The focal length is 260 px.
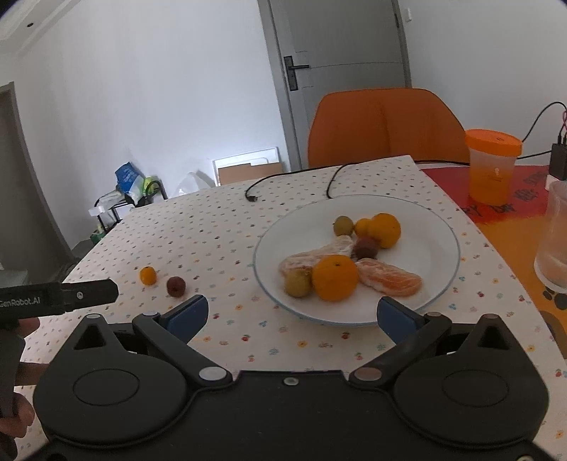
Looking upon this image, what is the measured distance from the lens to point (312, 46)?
1.327 meters

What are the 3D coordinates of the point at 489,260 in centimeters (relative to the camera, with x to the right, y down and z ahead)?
(21.9, 2.9, 23.2)

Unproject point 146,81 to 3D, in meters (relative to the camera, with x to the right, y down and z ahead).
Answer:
(-1.021, -1.085, 1.433)

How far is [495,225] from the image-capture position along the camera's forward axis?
0.293 metres

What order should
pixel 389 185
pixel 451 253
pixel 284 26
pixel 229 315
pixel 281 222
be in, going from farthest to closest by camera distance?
pixel 284 26, pixel 389 185, pixel 281 222, pixel 229 315, pixel 451 253

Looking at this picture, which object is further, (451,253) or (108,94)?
(108,94)

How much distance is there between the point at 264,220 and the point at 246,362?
9.53 inches

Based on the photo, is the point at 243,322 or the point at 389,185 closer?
the point at 243,322

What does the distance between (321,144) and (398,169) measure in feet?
0.817

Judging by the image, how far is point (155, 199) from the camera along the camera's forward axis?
5.953 feet

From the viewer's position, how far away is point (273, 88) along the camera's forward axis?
149.9 centimetres

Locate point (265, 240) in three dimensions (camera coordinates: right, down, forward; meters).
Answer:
(-0.028, 0.006, 0.291)

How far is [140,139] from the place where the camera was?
5.463ft

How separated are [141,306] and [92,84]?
2.179 metres

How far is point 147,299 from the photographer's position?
29.3 centimetres

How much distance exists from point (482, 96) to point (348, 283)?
1.083 meters

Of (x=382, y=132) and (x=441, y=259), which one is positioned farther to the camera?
(x=382, y=132)

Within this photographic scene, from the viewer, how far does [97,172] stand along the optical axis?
1.786 meters

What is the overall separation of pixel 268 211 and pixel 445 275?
301 mm

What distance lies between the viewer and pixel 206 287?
11.69 inches

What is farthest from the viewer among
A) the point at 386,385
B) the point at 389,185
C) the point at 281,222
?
the point at 389,185

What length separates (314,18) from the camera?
1.222 metres

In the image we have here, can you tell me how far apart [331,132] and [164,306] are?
591 millimetres
